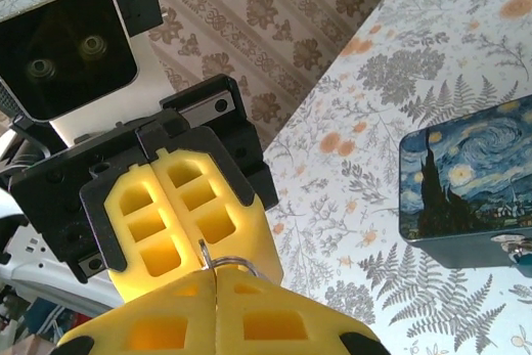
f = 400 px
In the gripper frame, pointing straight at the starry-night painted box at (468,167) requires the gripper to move down.
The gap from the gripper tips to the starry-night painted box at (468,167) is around 36.2 cm.
